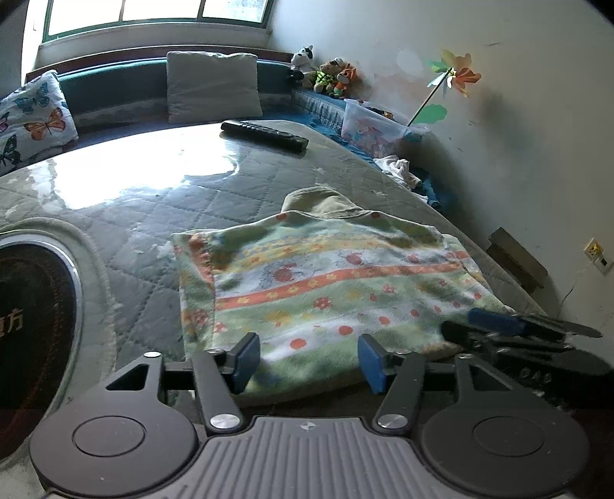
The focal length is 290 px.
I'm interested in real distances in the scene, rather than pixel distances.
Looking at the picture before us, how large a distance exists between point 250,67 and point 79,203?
168.0 centimetres

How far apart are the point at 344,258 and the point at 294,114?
5.968 feet

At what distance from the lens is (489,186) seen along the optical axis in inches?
47.68

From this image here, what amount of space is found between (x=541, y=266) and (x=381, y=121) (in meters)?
1.090

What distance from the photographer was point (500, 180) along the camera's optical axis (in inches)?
45.37

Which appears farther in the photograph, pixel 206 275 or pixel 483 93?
pixel 483 93

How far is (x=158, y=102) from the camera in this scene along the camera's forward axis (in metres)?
1.381

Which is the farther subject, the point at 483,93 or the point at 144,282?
the point at 483,93

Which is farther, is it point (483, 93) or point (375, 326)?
point (483, 93)

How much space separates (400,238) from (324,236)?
0.092 metres

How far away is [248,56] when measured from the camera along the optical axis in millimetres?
1488

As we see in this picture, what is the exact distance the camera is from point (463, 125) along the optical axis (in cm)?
122.6

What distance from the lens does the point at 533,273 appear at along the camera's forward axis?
979 mm

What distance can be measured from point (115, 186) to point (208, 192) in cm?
12.6

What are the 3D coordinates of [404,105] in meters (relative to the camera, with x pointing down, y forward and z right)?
(-0.856, 1.466, 0.566)

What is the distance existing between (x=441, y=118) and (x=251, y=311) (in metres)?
1.360

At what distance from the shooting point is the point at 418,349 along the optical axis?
19.1cm

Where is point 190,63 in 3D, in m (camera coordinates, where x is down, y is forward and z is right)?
(-1.093, 1.308, -0.670)

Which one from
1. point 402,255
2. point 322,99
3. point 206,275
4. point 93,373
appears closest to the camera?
point 93,373

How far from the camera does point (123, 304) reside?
7.27 inches

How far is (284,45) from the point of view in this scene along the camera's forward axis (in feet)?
6.708

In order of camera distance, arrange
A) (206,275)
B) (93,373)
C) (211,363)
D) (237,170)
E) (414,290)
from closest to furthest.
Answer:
(211,363), (93,373), (206,275), (414,290), (237,170)

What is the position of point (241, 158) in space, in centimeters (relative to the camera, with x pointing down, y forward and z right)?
(-14.0, 41.4, -9.9)
